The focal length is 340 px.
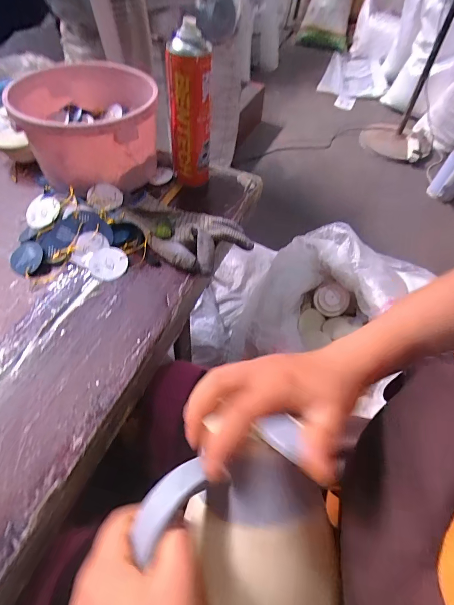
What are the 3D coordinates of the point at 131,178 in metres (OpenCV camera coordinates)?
(-0.164, -0.212, 0.576)

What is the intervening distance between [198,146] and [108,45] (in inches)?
12.74

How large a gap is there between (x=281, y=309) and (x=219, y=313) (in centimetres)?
25.0

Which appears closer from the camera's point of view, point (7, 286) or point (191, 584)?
point (191, 584)

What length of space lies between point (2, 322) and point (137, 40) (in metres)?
0.679

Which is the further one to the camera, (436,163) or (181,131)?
(436,163)

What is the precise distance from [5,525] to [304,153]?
69.84 inches

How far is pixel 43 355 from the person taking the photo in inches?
15.64

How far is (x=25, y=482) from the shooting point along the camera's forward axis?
317 millimetres

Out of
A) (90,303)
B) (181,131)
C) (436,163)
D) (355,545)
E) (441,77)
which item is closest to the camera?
(355,545)

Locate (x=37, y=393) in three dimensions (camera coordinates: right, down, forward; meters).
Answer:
(-0.207, 0.100, 0.369)

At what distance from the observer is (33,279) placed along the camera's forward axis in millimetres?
457

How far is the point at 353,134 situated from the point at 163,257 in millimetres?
1600

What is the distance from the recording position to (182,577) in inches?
7.49

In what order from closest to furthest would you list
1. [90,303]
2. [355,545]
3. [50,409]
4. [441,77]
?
[355,545] → [50,409] → [90,303] → [441,77]

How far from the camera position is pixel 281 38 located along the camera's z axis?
1705 millimetres

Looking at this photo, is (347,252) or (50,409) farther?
(347,252)

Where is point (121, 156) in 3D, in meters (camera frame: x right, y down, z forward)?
(-0.160, -0.220, 0.509)

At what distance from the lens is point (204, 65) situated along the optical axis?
0.470 meters

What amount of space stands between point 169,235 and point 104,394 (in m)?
0.251

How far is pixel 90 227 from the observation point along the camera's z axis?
48.8cm

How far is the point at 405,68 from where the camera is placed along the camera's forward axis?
1.528m

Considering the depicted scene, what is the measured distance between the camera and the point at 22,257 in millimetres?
470
